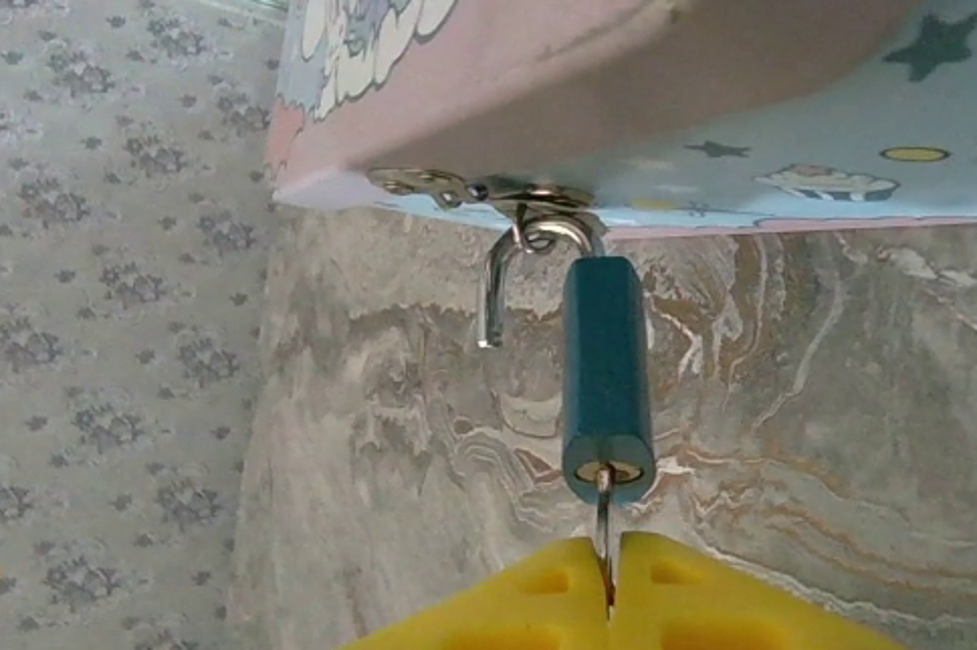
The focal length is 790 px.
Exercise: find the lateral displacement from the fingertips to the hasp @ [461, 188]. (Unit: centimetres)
left 2.1 centimetres
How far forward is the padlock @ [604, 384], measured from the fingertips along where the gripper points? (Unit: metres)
0.009 metres
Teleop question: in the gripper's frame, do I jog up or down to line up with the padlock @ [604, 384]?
up
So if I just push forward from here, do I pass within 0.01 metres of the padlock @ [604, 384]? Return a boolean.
false
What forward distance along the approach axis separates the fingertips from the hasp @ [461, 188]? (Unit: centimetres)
3.6 centimetres
